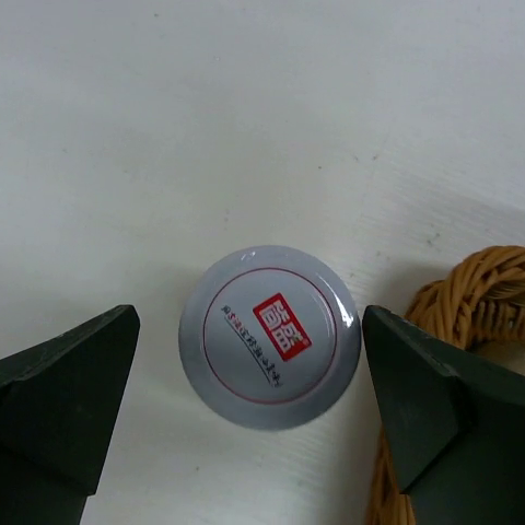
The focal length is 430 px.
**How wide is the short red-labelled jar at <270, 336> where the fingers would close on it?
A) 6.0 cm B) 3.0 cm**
A

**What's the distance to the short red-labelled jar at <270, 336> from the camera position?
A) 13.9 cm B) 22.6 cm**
A

